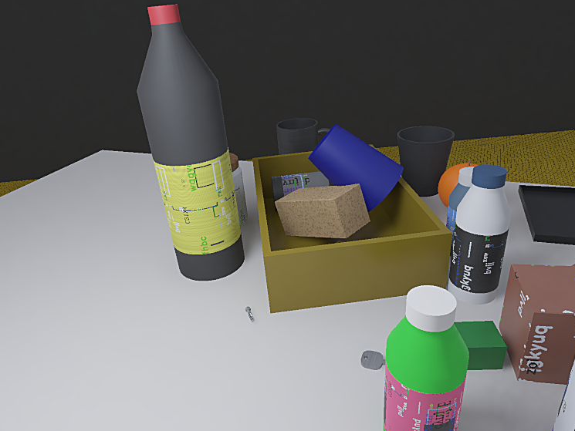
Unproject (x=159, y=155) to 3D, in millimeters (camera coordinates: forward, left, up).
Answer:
(473, 141, 66)

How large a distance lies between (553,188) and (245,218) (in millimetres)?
479

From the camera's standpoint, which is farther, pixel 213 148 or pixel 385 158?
pixel 385 158

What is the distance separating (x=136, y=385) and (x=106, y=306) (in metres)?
0.14

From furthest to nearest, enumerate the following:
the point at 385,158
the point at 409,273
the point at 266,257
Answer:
the point at 385,158
the point at 409,273
the point at 266,257

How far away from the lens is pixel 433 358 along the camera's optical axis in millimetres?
269

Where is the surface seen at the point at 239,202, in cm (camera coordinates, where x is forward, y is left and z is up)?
(64.3, 7.1, 2.0)

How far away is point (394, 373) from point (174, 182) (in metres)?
0.31

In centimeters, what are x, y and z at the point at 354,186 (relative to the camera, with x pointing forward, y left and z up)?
(54.3, -8.4, 3.6)

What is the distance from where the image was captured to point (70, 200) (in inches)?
31.56

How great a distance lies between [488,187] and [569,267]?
98 millimetres

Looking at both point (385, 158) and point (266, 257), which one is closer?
point (266, 257)

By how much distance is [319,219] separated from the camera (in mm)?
552

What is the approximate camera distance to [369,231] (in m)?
0.61

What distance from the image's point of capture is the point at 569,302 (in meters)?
0.34

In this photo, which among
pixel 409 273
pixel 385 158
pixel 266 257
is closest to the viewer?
pixel 266 257

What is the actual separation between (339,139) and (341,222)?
0.351 ft

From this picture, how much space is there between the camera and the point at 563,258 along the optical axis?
525 mm

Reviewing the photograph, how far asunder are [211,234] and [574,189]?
552 millimetres

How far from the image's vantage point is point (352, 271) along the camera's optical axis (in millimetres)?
463

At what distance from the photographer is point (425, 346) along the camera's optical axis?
0.27 metres

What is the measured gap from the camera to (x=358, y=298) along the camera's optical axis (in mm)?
482
